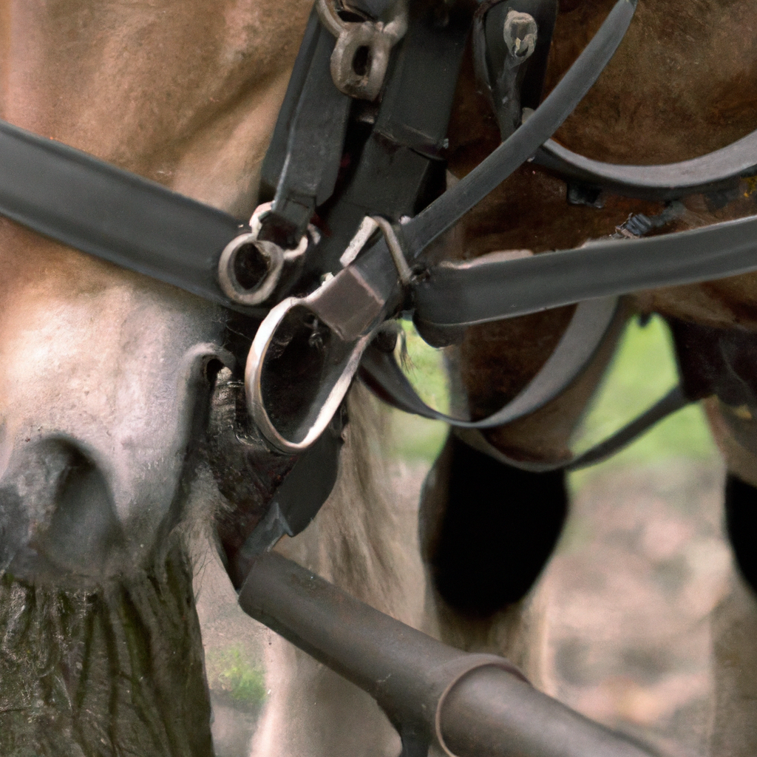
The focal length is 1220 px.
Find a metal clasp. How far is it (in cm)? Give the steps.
Location: (319, 344)
Edge pixels: (262, 432), (392, 228)
Span in pixels = sqrt((392 - 262)^2 + (432 - 228)^2) = 242 px
Real span ≈ 10.9 cm
Depth = focal length * real span / span in pixels = 1220 * 10.9 / 242 = 55.0 cm
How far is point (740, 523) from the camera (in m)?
0.704
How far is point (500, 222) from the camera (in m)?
0.638
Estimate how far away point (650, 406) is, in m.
0.719
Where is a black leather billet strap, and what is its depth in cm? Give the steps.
Location: (307, 138)
Edge pixels: (288, 243), (313, 9)
Span in pixels = sqrt((313 - 288)^2 + (243 - 9)^2) = 235 px
Real span ≈ 10.4 cm
Depth = focal length * real span / span in pixels = 1220 * 10.4 / 235 = 54.0 cm
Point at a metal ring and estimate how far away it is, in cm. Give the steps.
Location: (264, 253)
Edge pixels: (232, 301), (270, 202)
Span in pixels = sqrt((270 - 232)^2 + (301 - 202)^2) = 106 px
Real span ≈ 4.6 cm
Depth = focal length * real span / span in pixels = 1220 * 4.6 / 106 = 52.9 cm
